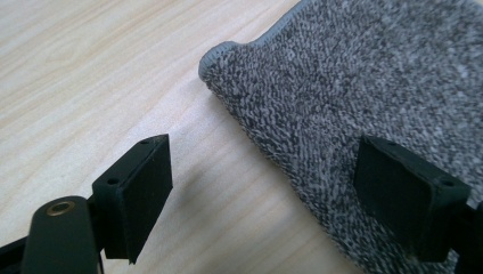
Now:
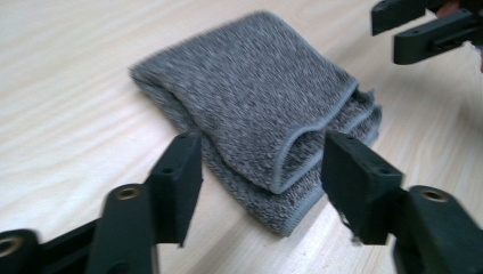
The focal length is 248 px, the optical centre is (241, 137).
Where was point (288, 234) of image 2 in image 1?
out of view
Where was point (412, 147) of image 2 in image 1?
out of view
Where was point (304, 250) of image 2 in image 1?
out of view
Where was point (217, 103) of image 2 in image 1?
moved
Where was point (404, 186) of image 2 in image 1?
out of view
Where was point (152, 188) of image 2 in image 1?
on the gripper
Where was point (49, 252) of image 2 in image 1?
on the gripper
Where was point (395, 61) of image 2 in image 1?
moved
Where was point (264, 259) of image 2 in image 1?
out of view
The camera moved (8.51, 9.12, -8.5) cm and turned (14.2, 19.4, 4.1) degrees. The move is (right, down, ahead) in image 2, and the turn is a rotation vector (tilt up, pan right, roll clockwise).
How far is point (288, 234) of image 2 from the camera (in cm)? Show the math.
Same point in image 1: out of view, so can't triangulate
Depth: about 15.0 cm
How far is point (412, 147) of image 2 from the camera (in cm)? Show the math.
Same point in image 1: out of view, so can't triangulate
Depth: about 22.2 cm
